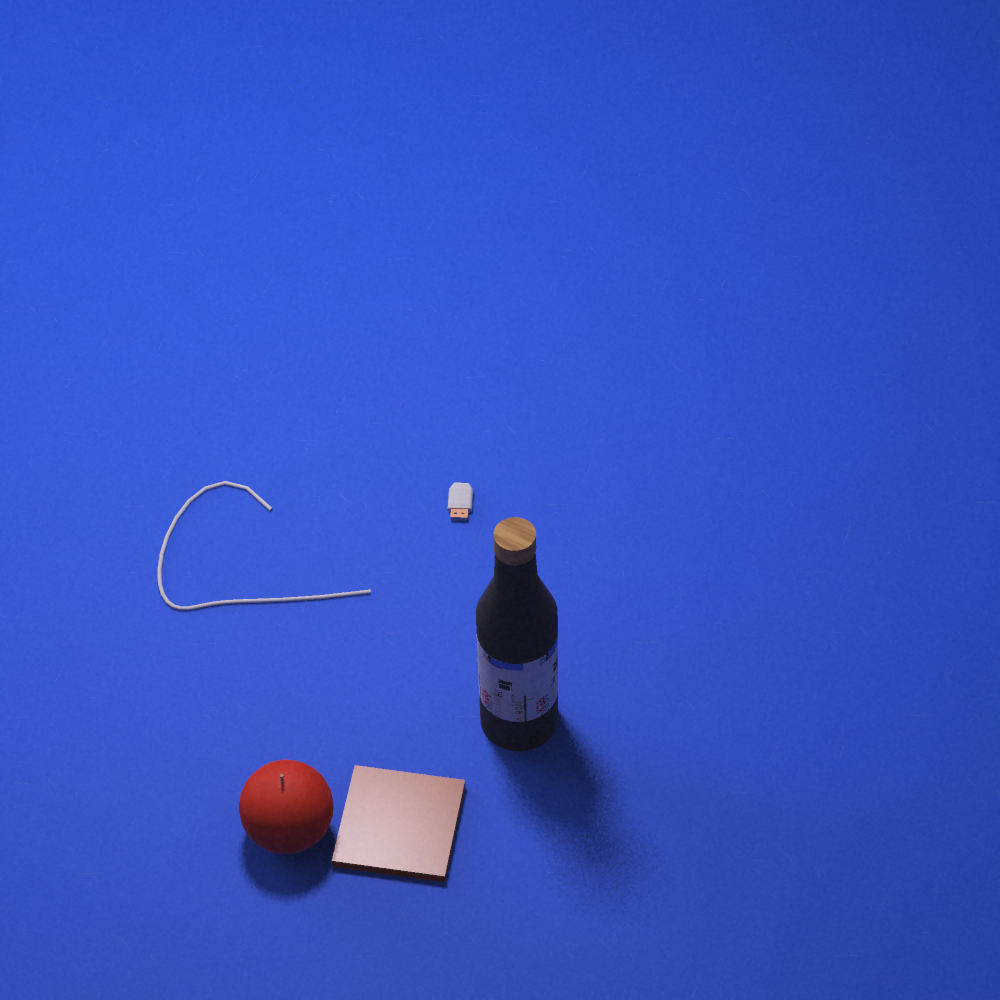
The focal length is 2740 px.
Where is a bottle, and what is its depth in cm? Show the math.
Pixel: (517, 644)
Endpoints: (477, 634), (557, 634)
Size in pixels = 557 - 477 = 80 px
Physical size ≈ 5.8 cm
Distance from the camera = focal length · physical size / size in pixels = 2740 · 5.8 / 80 = 198.7 cm
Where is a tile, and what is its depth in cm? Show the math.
Pixel: (399, 823)
Endpoints: (343, 815), (455, 831)
Size in pixels = √((455 - 343)² + (831 - 815)²) = 113 px
Physical size ≈ 8.5 cm
Distance from the camera = focal length · physical size / size in pixels = 2740 · 8.5 / 113 = 206.1 cm
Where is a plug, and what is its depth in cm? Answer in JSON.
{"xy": [460, 501], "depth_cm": 223.9}
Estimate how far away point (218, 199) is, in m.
2.472
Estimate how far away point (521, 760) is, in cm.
208.9
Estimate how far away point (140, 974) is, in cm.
198.0
